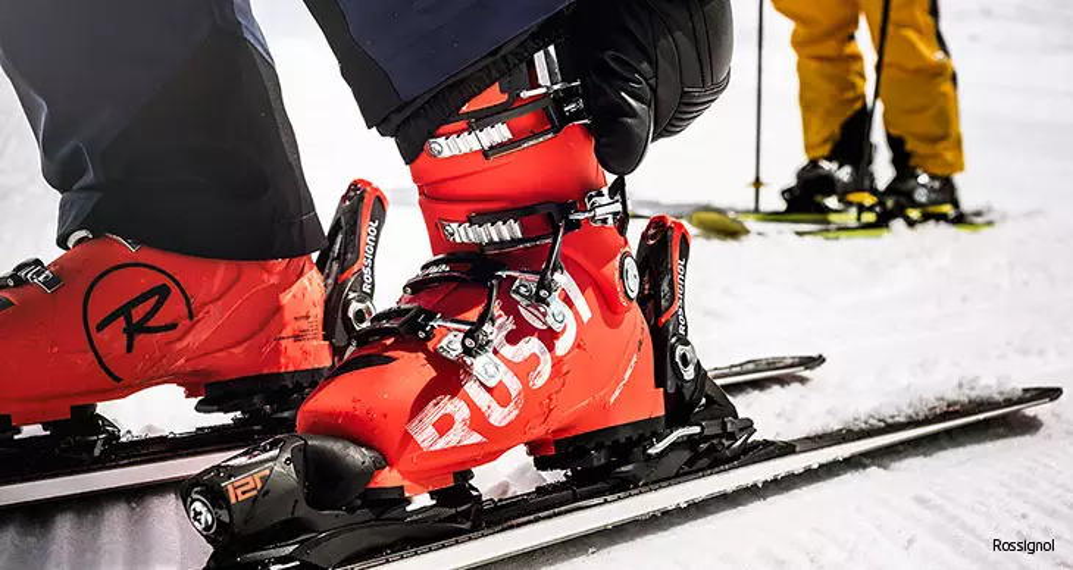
Could you tell me the width of the rossignol logo @ (131, 313) (m)? Answer in a sentence.
To grasp the rossignol logo @ (131, 313), the gripper must open about 0.083 m.
How far does the white rossi lettering @ (497, 376) lie from the point of view of this shot (m)? Answer in a sentence.
The estimated depth of the white rossi lettering @ (497, 376) from the camera is 1.079 m.
